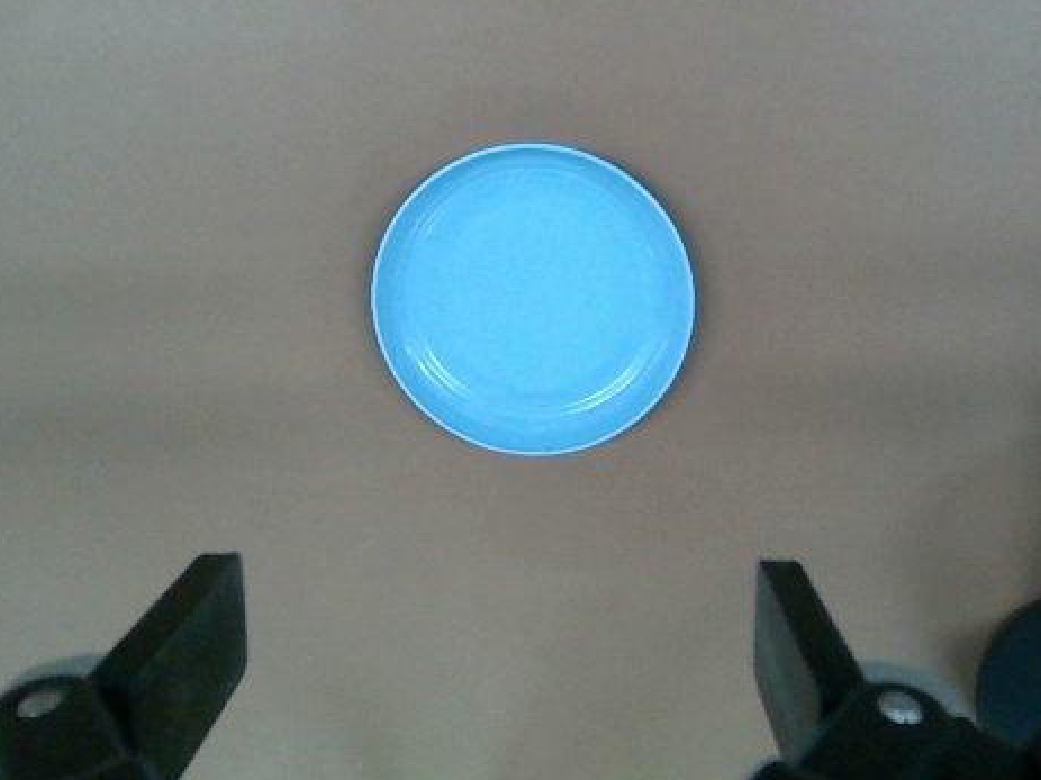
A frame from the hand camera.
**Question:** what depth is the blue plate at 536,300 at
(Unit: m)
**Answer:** Close to 0.556 m.

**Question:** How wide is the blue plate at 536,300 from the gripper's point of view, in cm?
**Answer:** Something like 20.3 cm.

